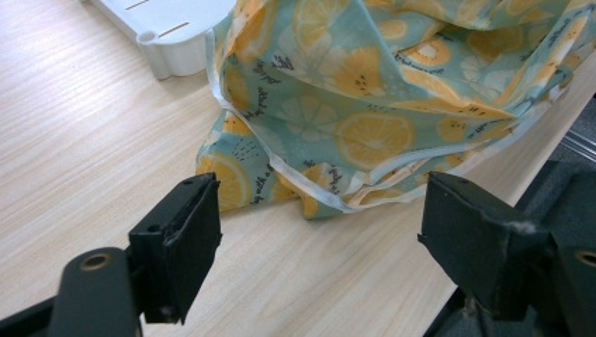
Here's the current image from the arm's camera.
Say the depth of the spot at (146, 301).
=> 71 millimeters
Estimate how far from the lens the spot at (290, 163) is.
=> 180 millimeters
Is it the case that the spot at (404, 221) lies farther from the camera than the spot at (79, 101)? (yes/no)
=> no
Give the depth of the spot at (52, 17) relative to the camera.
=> 305 millimeters
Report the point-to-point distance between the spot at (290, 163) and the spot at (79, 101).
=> 191 millimeters
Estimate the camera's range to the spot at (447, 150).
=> 206 millimeters
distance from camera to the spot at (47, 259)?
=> 178 millimeters
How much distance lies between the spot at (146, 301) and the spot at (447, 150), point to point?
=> 197 millimeters
